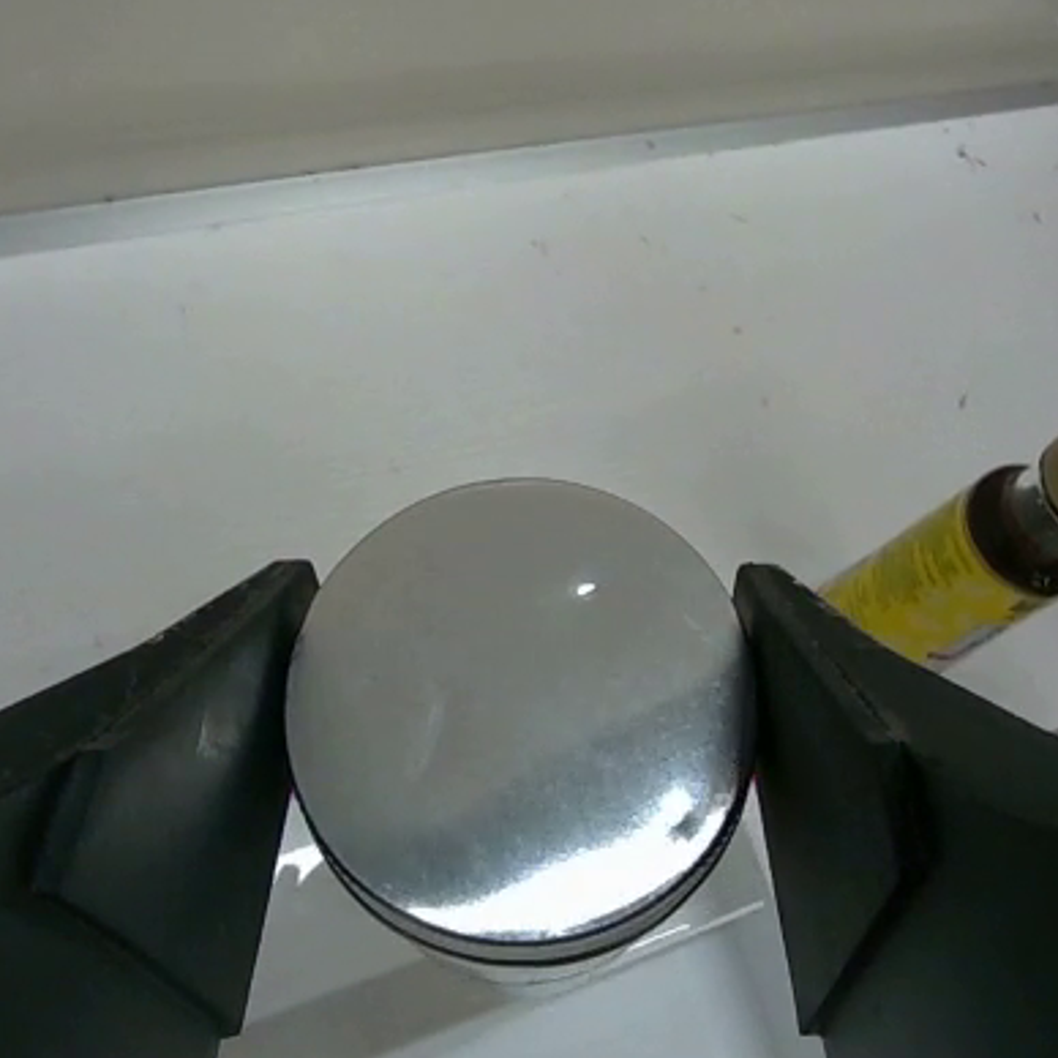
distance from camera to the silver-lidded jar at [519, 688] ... 12 cm
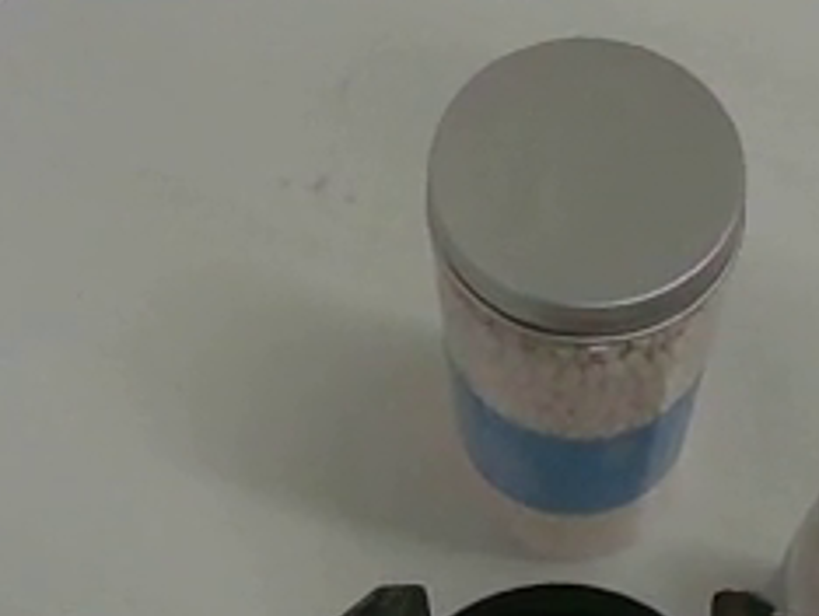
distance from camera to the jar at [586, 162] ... 25 cm
